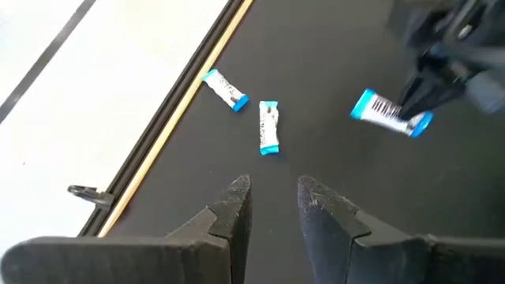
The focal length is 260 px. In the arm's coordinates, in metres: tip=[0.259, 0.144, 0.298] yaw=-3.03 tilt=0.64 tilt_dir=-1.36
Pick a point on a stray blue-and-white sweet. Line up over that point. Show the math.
Stray blue-and-white sweet: at (235, 99)
Where the gripper would land: (277, 212)
Gap right in the image ≈ -0.066 m
Gap up in the image ≈ 0.187 m
Image right, in the arm's axes = (cos(yaw), sin(yaw)) = (cos(-3.03), sin(-3.03)) = (-0.994, -0.111)
Image up, in the arm's axes = (-sin(yaw), cos(yaw)) = (0.111, -0.994)
Move = gap right × image right + gap up × image up = -0.066 × (-0.994, -0.111) + 0.187 × (0.111, -0.994) = (0.086, -0.179) m
Target = tip + move = (0.259, 0.144) + (0.086, -0.179) = (0.345, -0.035) m
Distance to move = √(0.086² + (-0.179)²) = 0.199 m
Lined up before moving (within 0.02 m)? 0.199 ≥ 0.02, so no
